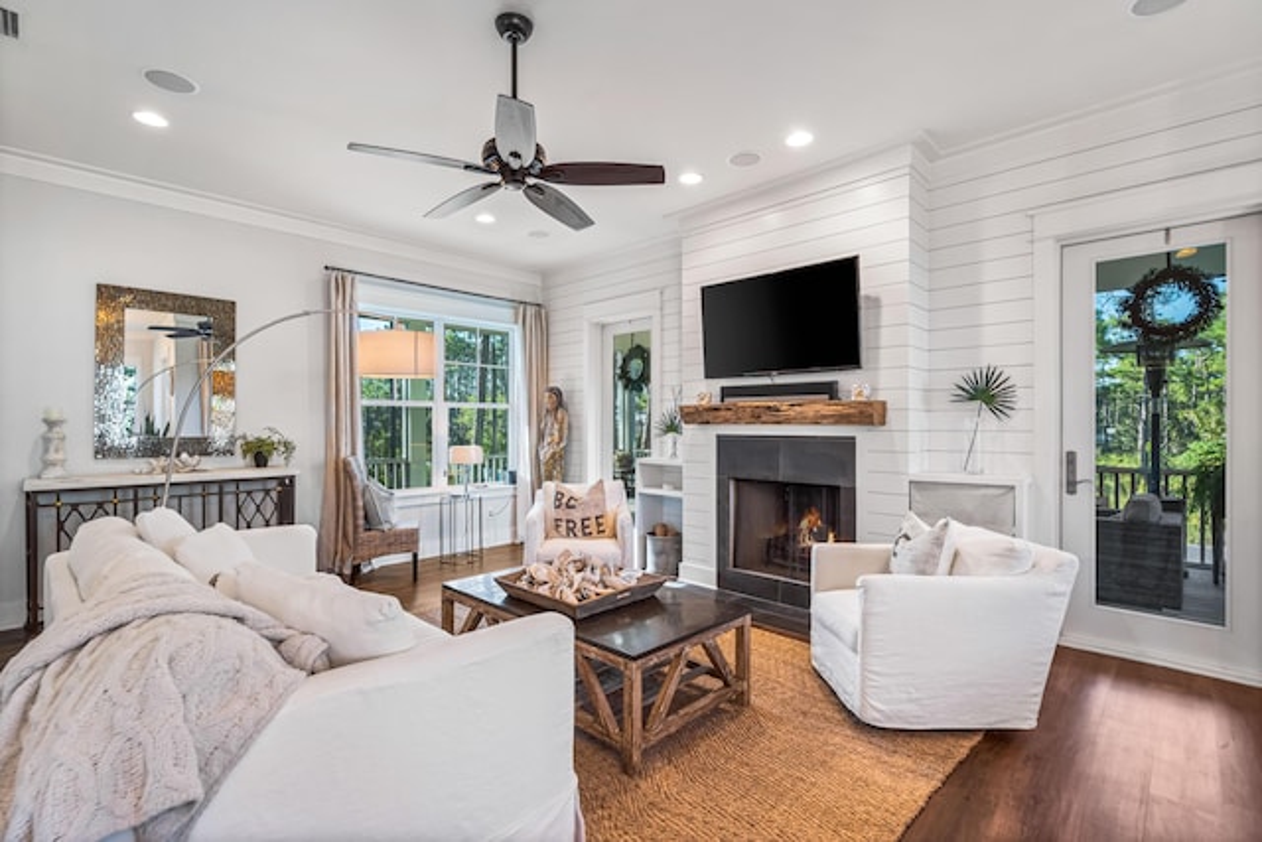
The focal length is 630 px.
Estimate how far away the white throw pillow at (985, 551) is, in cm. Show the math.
Endpoints: (947, 544), (1031, 547)
Actual size ≈ 33.8 cm
Size in the image = √((1031 − 947)² + (547 − 544)²) = 84 px
Depth = focal length × actual size / size in the image = 630 × 33.8 / 84 = 253.5 cm
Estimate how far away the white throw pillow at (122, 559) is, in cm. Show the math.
Endpoints: (80, 598), (190, 573)
Actual size ≈ 34.1 cm
Size in the image = √((190 − 80)² + (598 − 573)²) = 113 px
Depth = focal length × actual size / size in the image = 630 × 34.1 / 113 = 190.1 cm
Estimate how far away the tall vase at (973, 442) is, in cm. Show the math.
Endpoints: (978, 417), (967, 473)
Actual size ≈ 32.7 cm
Size in the image = √((978 − 967)² + (473 − 417)²) = 57 px
Depth = focal length × actual size / size in the image = 630 × 32.7 / 57 = 361.4 cm
